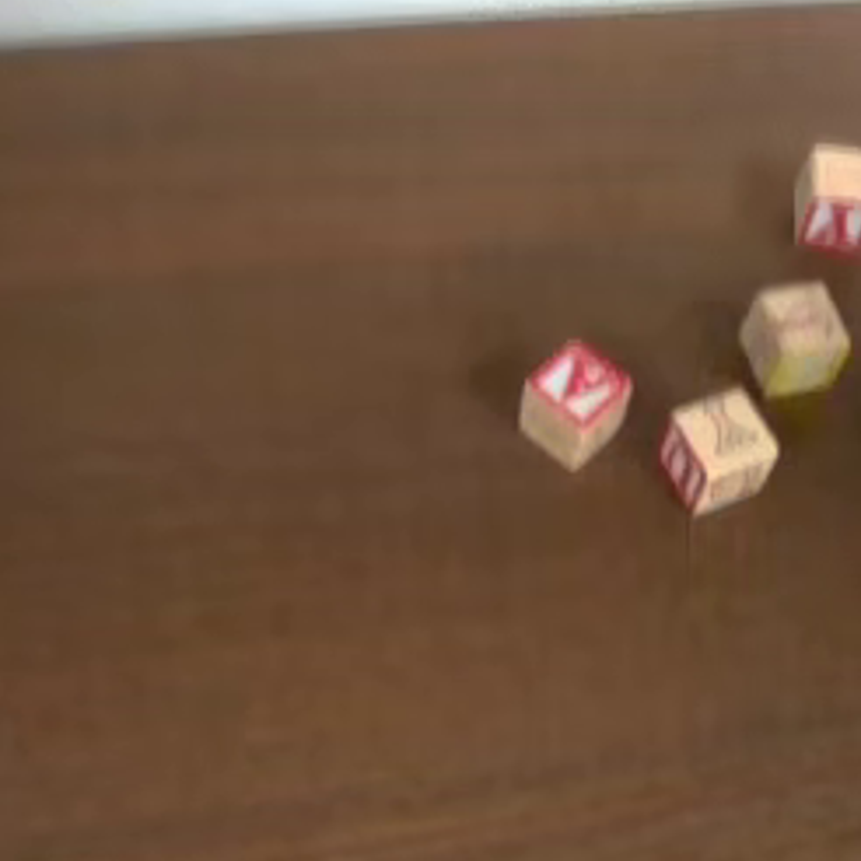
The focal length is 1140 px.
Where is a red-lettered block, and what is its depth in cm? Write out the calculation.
Position in the image: (575, 390)
Edges: (542, 445), (605, 361)
Apparent size = √((605 - 542)² + (445 - 361)²) = 105 px
Real size ≈ 4.0 cm
Distance = focal length × real size / apparent size = 1140 × 4.0 / 105 = 43.4 cm
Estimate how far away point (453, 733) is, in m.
0.391
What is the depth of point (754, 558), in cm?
43.0
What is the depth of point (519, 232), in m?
0.505
